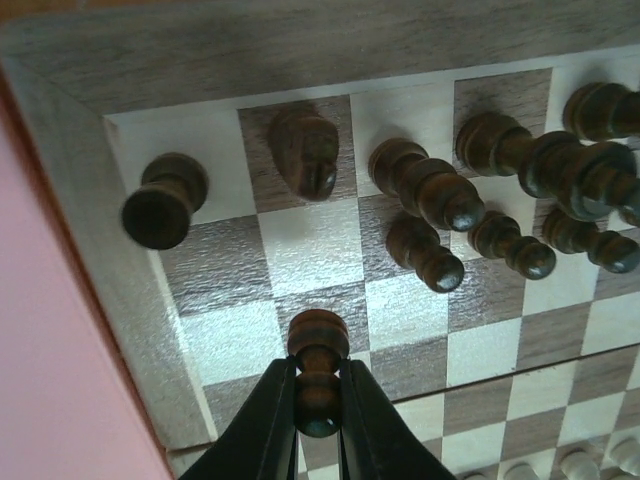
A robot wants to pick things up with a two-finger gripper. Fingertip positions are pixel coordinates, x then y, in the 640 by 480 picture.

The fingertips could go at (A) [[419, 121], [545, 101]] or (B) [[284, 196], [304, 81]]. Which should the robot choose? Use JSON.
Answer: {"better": "B", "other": "misses"}

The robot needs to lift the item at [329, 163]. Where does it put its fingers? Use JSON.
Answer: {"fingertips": [[229, 134], [354, 148]]}

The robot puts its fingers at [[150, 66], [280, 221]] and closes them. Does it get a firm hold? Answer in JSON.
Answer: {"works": false, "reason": "slips"}

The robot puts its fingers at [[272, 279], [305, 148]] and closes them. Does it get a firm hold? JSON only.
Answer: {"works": false, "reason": "misses"}

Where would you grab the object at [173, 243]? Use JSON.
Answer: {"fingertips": [[101, 150], [236, 222]]}

